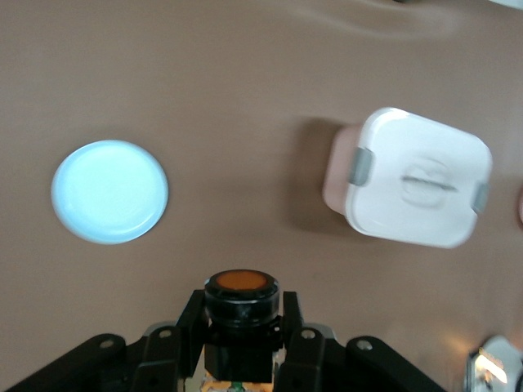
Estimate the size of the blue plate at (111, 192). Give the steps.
True span ≈ 18.9 cm
Opposite edges: (109, 140), (109, 244)
Span in pixels = 244 - 140 = 104 px
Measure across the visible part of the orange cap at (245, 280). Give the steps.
True span ≈ 2.6 cm
Opposite edges: (216, 280), (267, 280)
Span in pixels = 267 - 216 = 51 px
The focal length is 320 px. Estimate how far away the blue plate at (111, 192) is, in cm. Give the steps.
Distance = focal length * true span / span in pixels = 320 * 18.9 / 104 = 58.2 cm
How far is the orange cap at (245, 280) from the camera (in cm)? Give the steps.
Distance = focal length * true span / span in pixels = 320 * 2.6 / 51 = 16.3 cm
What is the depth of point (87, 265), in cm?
58.7
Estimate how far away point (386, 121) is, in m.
0.57
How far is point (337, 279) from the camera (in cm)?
77.3
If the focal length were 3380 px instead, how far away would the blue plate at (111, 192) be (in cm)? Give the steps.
Distance = focal length * true span / span in pixels = 3380 * 18.9 / 104 = 614.2 cm
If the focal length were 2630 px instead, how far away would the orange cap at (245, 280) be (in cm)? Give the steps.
Distance = focal length * true span / span in pixels = 2630 * 2.6 / 51 = 134.1 cm
